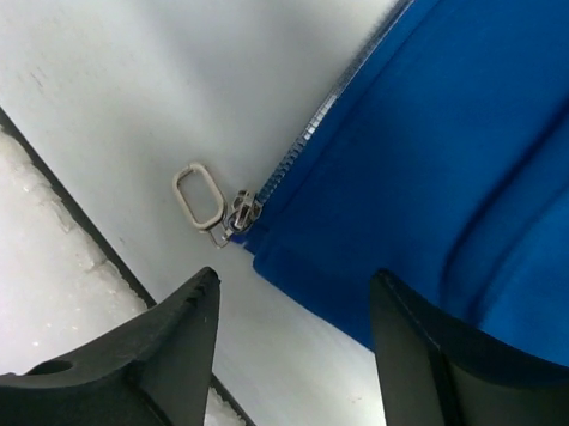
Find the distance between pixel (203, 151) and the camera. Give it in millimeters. About 161 millimeters
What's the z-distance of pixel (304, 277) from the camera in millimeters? About 162 millimeters
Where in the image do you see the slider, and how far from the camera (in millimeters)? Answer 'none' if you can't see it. (242, 207), 162 millimeters
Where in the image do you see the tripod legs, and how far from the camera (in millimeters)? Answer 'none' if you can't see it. none
